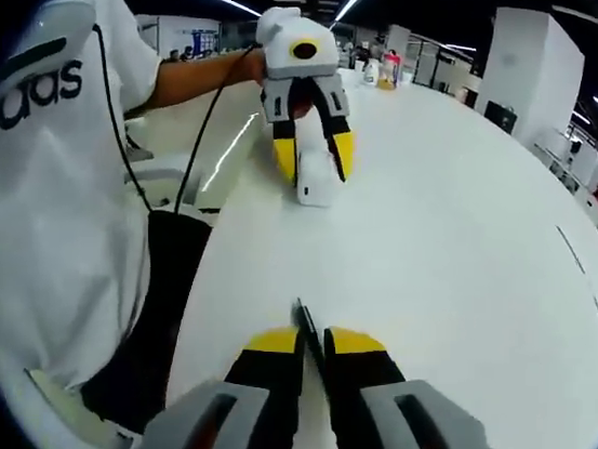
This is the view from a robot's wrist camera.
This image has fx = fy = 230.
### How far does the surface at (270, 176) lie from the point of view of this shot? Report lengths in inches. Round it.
About 10 in

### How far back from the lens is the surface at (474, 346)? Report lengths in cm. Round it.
About 11 cm

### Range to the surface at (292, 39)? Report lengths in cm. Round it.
About 17 cm

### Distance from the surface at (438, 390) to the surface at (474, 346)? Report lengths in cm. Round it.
About 5 cm

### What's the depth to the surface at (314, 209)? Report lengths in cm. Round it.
About 21 cm

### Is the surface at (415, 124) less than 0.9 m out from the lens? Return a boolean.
True

